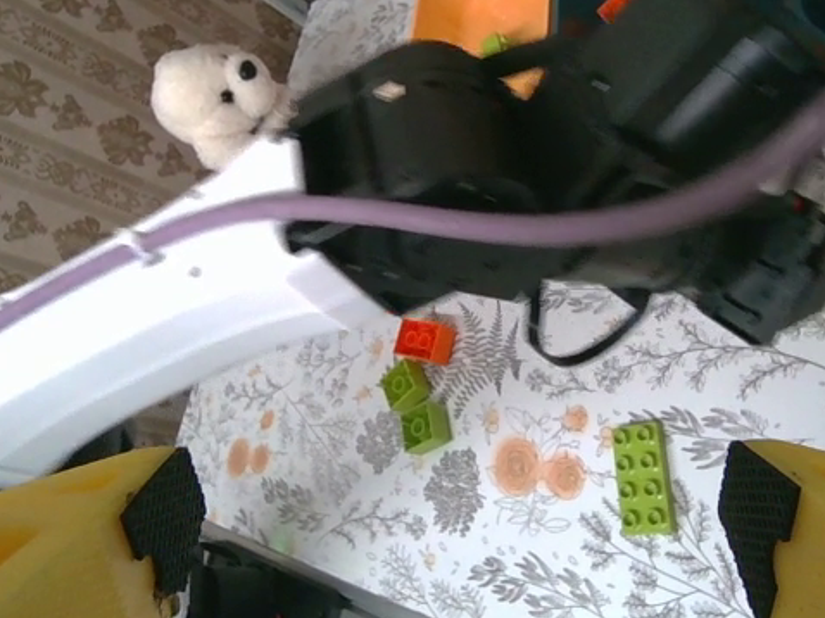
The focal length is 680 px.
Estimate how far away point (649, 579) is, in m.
0.394
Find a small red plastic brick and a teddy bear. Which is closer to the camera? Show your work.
Small red plastic brick: at (423, 339), depth: about 56.1 cm
Teddy bear: at (216, 97), depth: about 66.8 cm
Compare the depths: 56.1 < 66.8
Closer to the camera: small red plastic brick
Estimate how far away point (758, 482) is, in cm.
8.4
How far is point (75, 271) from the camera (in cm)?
23.0
